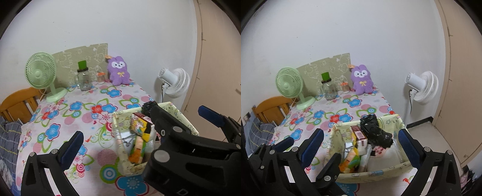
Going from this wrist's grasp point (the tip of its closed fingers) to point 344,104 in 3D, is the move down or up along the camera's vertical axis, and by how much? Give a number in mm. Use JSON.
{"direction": "up", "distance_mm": 30}

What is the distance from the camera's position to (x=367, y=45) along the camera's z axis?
0.589 metres

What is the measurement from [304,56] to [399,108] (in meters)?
1.002

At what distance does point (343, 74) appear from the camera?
68.4cm

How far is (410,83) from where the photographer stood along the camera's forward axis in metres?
0.609

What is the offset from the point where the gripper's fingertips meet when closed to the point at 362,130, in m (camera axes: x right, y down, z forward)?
(0.002, 0.031, 0.096)

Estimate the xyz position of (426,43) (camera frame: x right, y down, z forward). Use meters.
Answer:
(0.632, -0.569, 0.577)

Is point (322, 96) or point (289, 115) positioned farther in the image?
point (322, 96)

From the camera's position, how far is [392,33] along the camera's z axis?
543 mm

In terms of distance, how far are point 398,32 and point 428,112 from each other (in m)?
1.092

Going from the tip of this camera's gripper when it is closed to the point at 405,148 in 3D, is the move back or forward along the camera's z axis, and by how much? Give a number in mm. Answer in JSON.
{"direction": "back", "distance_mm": 41}

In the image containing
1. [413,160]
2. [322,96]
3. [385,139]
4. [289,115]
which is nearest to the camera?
[413,160]

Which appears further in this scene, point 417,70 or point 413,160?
point 417,70

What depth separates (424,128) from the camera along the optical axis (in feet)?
3.500

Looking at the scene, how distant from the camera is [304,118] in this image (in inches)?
18.76

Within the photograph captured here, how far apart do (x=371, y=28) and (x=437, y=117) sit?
4.339ft

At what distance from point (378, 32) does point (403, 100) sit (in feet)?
2.219

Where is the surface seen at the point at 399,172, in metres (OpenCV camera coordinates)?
(0.080, 0.144, 0.141)

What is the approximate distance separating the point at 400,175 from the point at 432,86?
1.941ft

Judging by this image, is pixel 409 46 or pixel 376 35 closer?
pixel 376 35

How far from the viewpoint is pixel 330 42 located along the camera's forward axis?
0.544 metres

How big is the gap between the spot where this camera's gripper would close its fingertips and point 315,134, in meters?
0.065

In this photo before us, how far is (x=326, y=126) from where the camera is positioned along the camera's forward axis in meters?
0.396

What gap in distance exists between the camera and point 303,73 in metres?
0.623

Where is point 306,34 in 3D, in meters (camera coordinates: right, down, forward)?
(-0.409, -0.520, 0.467)

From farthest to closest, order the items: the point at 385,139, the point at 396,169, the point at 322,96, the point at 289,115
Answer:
the point at 322,96 > the point at 289,115 > the point at 385,139 > the point at 396,169

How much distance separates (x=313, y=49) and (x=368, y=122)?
2.183ft
